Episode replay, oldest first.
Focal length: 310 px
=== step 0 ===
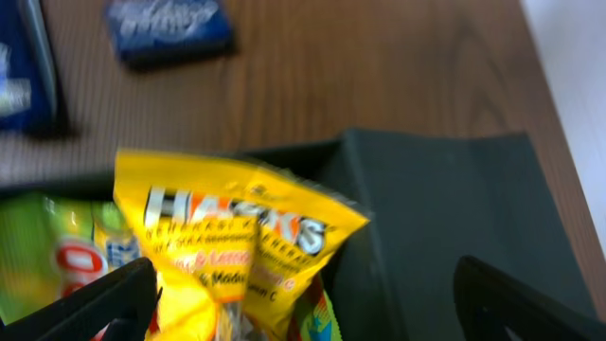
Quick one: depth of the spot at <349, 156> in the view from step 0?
158 mm
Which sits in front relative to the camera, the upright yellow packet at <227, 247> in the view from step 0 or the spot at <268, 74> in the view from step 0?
the upright yellow packet at <227, 247> in the view from step 0
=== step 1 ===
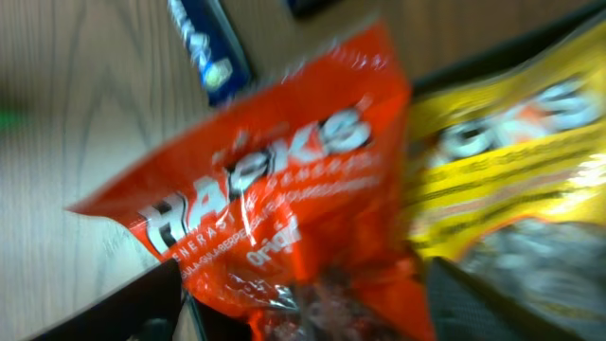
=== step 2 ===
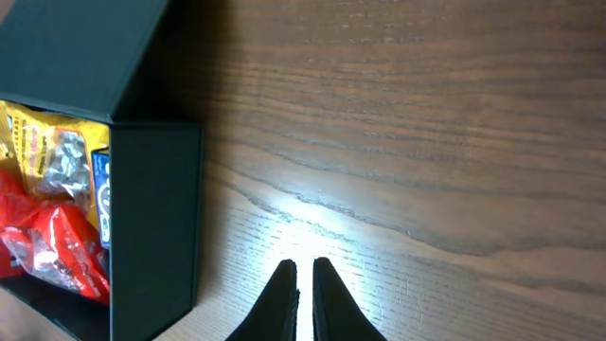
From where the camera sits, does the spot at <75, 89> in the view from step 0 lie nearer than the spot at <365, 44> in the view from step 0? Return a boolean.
true
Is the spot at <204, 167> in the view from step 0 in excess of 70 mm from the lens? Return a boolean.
true
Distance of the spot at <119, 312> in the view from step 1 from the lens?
63 mm
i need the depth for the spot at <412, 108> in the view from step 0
274 mm
